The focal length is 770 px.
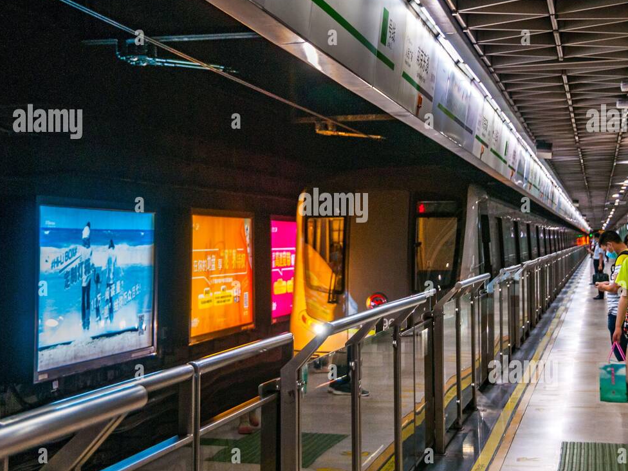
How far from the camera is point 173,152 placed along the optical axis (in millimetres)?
8620

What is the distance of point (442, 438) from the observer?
5669mm

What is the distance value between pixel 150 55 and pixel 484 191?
5.38m

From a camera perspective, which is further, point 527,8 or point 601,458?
point 527,8

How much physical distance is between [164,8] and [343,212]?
171 inches

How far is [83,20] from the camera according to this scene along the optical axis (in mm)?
6354

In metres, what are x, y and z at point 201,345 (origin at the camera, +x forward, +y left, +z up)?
(8.98, 1.30, -1.27)

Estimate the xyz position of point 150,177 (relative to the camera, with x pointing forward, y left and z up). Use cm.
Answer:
(807, 169, 60)

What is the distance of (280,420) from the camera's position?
117 inches

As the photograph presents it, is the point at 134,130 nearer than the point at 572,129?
Yes

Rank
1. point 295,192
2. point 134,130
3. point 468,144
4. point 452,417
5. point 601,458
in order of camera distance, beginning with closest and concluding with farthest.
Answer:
1. point 601,458
2. point 452,417
3. point 134,130
4. point 468,144
5. point 295,192

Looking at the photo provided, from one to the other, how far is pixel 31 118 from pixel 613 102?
8589 millimetres

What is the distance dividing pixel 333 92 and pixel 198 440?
621 centimetres

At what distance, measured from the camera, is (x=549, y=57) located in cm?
856

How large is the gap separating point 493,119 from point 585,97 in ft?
4.47

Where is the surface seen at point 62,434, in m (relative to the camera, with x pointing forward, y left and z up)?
(1.79, 0.58, -0.46)

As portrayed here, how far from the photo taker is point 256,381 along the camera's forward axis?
9.55 m

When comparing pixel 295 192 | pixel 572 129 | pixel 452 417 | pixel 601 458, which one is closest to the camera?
pixel 601 458

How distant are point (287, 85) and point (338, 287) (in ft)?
8.65

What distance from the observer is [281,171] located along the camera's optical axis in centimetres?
1160

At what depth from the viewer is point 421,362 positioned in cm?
537

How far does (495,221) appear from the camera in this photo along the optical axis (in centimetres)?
1199

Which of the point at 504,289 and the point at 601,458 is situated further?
the point at 504,289
